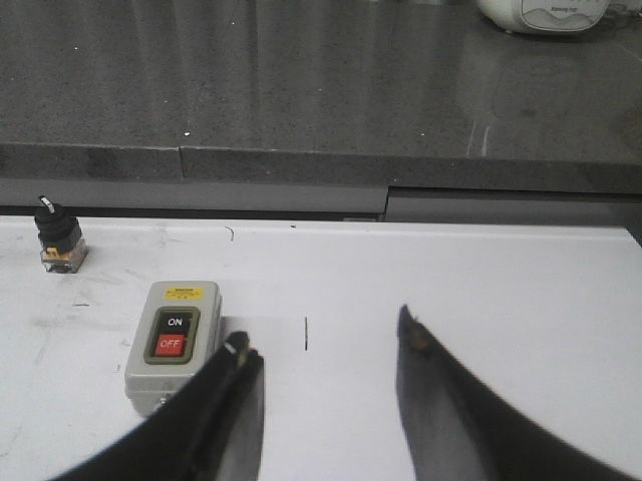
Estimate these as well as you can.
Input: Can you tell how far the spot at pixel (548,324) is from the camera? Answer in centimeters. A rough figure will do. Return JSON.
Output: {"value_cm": 46}
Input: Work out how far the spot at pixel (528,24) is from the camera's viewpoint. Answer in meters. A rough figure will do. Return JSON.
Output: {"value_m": 0.81}
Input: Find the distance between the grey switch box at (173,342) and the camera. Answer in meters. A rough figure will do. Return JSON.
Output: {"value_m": 0.36}
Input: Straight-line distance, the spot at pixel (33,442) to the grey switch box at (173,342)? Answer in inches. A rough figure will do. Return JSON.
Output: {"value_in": 5}
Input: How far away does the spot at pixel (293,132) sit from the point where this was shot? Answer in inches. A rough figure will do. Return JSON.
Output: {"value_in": 21}
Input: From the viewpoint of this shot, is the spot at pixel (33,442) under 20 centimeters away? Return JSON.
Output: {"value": false}
